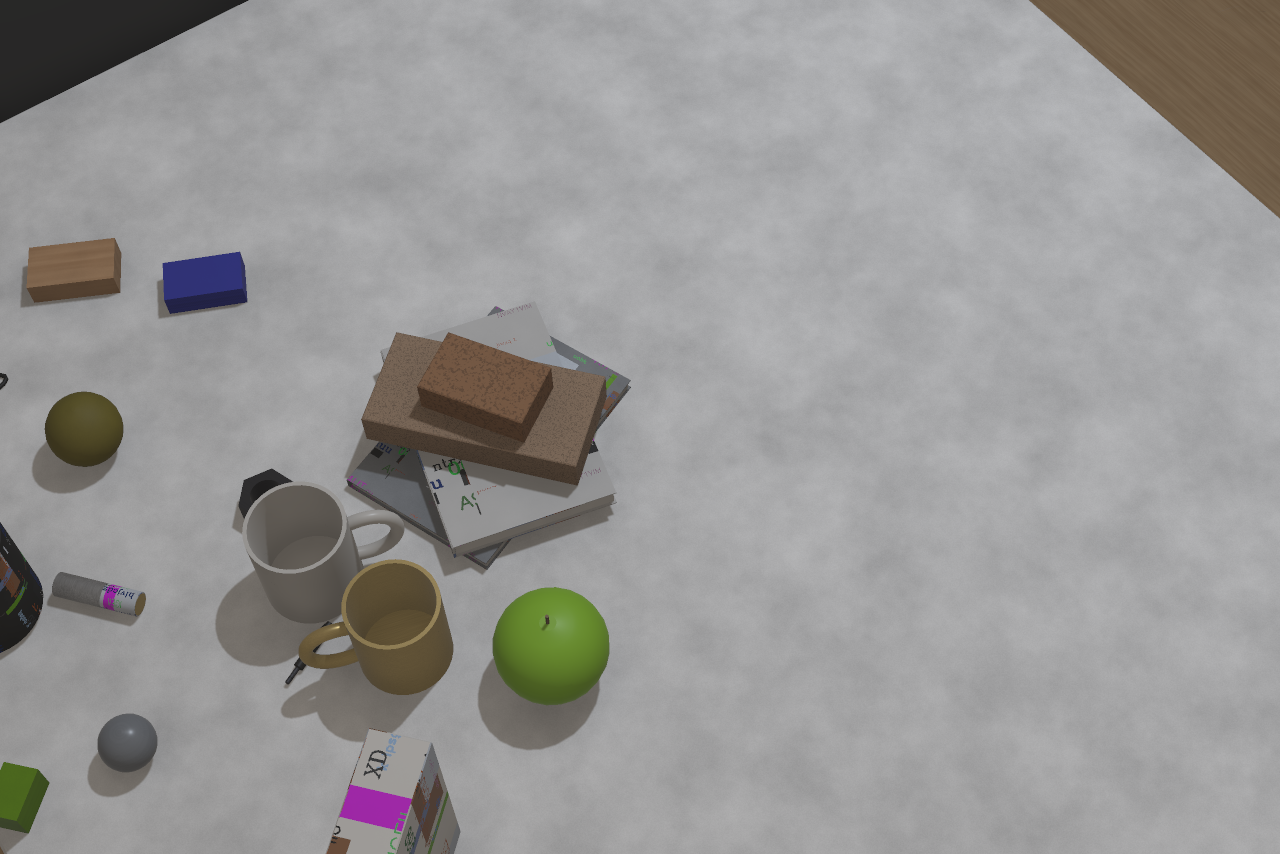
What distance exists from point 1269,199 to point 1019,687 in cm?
121.3

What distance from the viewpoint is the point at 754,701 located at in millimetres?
1255

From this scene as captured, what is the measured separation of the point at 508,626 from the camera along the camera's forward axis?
1.22 metres

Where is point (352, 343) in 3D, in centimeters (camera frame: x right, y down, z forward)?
(-22.8, -6.6, 142.0)

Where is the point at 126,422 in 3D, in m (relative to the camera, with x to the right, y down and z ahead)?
(-0.398, -0.003, 1.385)

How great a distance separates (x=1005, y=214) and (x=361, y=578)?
617 mm

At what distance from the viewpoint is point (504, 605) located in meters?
1.30

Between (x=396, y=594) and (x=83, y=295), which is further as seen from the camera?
(x=83, y=295)

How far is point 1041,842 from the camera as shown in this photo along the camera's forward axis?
1.20 metres

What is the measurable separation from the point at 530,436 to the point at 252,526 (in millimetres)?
208

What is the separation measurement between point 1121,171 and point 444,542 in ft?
2.12

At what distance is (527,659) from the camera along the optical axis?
120.2 cm

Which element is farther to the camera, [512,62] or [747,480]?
[512,62]

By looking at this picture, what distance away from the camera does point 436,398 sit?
130.1 centimetres

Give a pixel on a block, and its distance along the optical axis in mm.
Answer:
(204, 282), 1430 mm

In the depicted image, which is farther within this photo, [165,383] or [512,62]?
[512,62]

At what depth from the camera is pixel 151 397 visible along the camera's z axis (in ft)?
4.58

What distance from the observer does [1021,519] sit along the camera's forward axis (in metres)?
1.33
